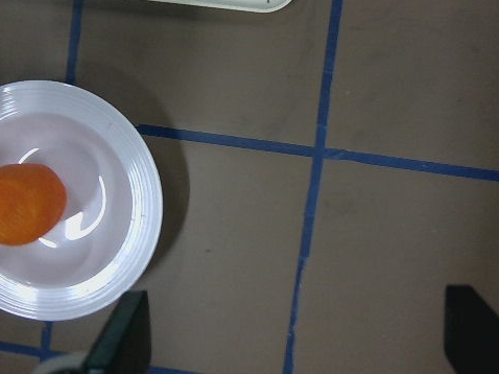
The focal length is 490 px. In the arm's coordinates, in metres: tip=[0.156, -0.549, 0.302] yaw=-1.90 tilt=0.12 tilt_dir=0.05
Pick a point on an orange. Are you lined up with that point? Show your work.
Orange: pixel (20, 199)
Spot straight below the gripper: (286, 182)
Error right in the image: about -0.224 m
Error up in the image: about -0.003 m
Image right, in the arm's axes = (cos(yaw), sin(yaw)) = (cos(-1.90), sin(-1.90)) = (-0.323, -0.946)
Image up, in the arm's axes = (-sin(yaw), cos(yaw)) = (0.946, -0.323)
Move = error right * image right + error up * image up = -0.224 * (-0.323, -0.946) + (-0.003) * (0.946, -0.323) = (0.070, 0.213) m
New position = tip + move = (0.156, -0.549) + (0.070, 0.213) = (0.226, -0.336) m
Length of the move = sqrt(0.070^2 + 0.213^2) = 0.224 m
Lined up (within 0.02 m)? 0.224 >= 0.02, so no
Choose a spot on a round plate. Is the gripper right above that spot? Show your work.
Round plate: pixel (75, 270)
Spot straight below the gripper: (286, 182)
Error right in the image: about -0.205 m
Error up in the image: about -0.082 m
Image right, in the arm's axes = (cos(yaw), sin(yaw)) = (cos(-1.90), sin(-1.90)) = (-0.323, -0.946)
Image up, in the arm's axes = (-sin(yaw), cos(yaw)) = (0.946, -0.323)
Move = error right * image right + error up * image up = -0.205 * (-0.323, -0.946) + (-0.082) * (0.946, -0.323) = (-0.011, 0.220) m
New position = tip + move = (0.156, -0.549) + (-0.011, 0.220) = (0.145, -0.329) m
Length of the move = sqrt((-0.011)^2 + 0.220^2) = 0.220 m
Lined up (within 0.02 m)? 0.220 >= 0.02, so no
